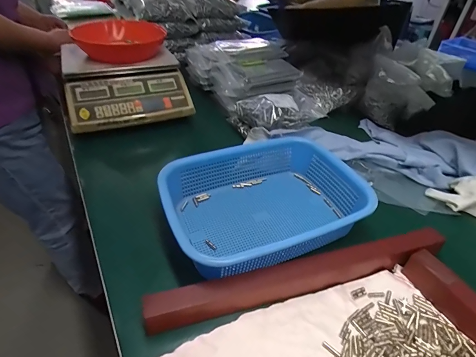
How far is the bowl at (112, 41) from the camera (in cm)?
77.0
